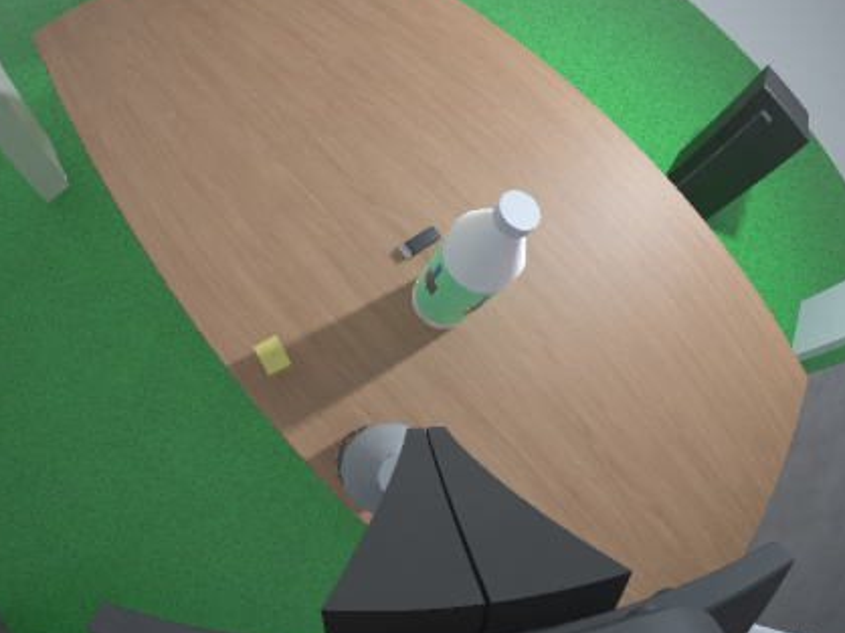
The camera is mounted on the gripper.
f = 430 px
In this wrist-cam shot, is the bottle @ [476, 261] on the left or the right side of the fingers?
right

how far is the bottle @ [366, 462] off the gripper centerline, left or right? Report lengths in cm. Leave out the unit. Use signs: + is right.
-2

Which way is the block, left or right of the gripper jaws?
left

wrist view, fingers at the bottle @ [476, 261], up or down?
up

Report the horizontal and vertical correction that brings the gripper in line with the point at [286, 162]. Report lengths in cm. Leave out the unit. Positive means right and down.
(-12, -12)

